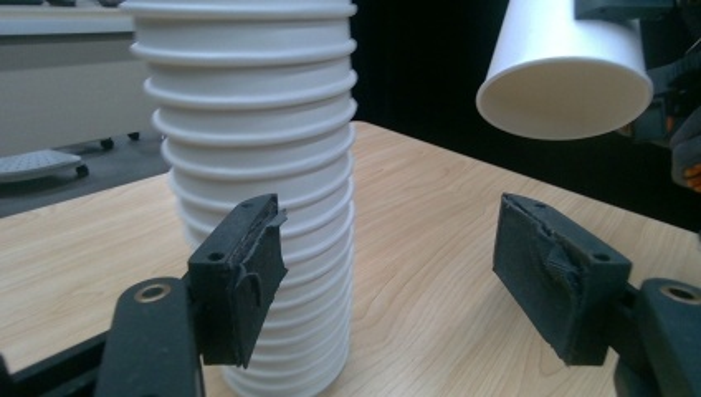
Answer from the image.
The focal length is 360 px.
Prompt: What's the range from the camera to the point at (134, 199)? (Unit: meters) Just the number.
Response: 0.417

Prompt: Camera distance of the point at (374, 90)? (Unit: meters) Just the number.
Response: 1.512

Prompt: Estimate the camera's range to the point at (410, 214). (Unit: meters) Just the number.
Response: 0.405

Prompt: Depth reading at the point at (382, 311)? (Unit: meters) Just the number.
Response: 0.281

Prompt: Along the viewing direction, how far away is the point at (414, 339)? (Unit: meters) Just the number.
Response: 0.259

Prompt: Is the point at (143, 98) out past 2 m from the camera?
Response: No.

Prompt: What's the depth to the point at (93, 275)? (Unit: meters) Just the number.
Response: 0.306

